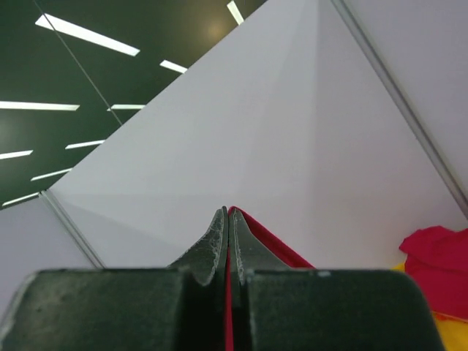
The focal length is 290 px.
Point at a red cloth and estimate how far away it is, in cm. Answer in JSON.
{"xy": [436, 263], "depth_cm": 73.5}
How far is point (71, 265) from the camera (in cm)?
105.5
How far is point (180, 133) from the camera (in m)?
0.93
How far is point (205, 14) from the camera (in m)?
2.99
